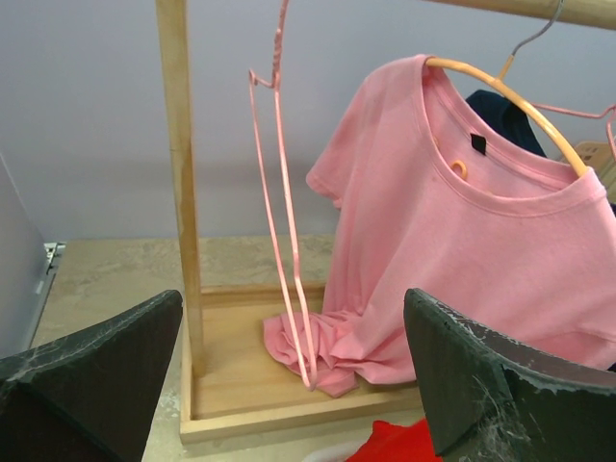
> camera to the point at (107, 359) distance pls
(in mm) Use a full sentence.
Along the camera's viewing axis, the point at (107, 359) is 93 mm out.
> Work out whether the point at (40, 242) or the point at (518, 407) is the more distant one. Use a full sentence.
Of the pair the point at (40, 242) and the point at (518, 407), the one farther out is the point at (40, 242).
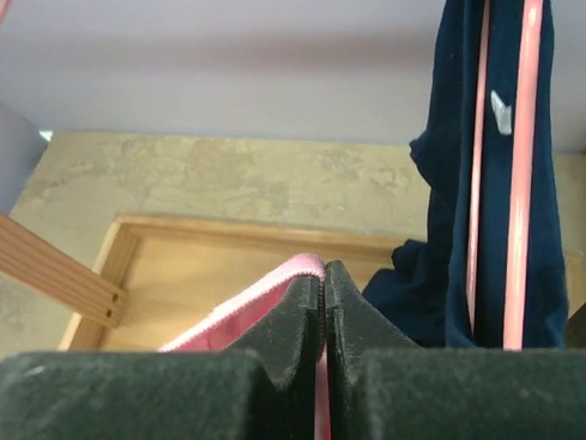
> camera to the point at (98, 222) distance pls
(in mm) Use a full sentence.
Along the camera's viewing axis, the point at (98, 222) is 712 mm out.
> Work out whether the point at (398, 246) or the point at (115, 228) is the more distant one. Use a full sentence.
Of the pair the point at (398, 246) and the point at (115, 228), the one farther out is the point at (115, 228).
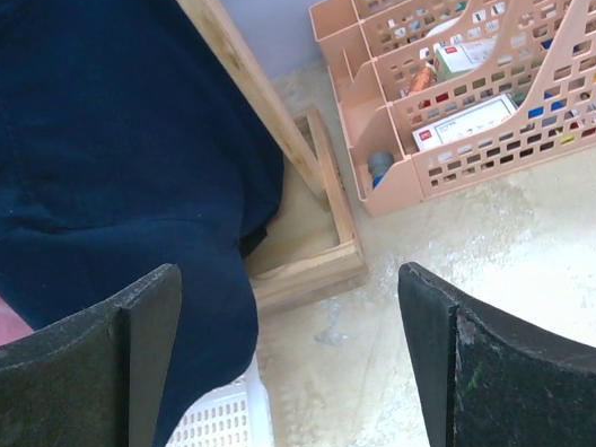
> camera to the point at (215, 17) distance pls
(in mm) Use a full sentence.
Along the camera's viewing axis, the point at (215, 17) is 326 mm out.
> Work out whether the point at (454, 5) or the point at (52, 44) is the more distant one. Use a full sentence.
Of the pair the point at (454, 5) and the point at (52, 44), the one farther out is the point at (454, 5).
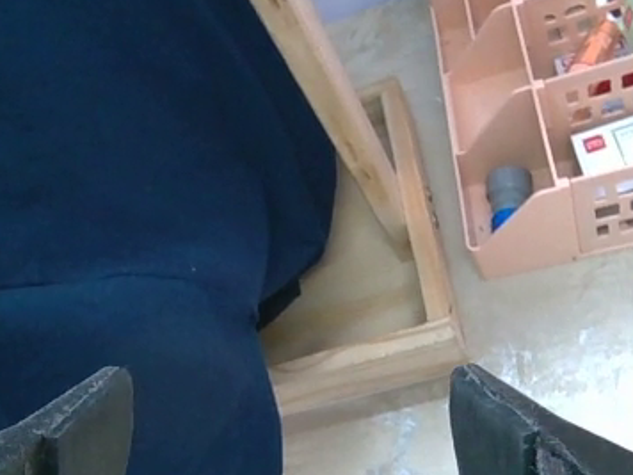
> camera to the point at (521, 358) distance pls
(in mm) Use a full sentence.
Along the camera's viewing axis, the point at (521, 358) is 460 mm out.
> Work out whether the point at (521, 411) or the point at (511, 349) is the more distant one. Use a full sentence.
Of the pair the point at (521, 411) and the point at (511, 349), the one farther out is the point at (511, 349).
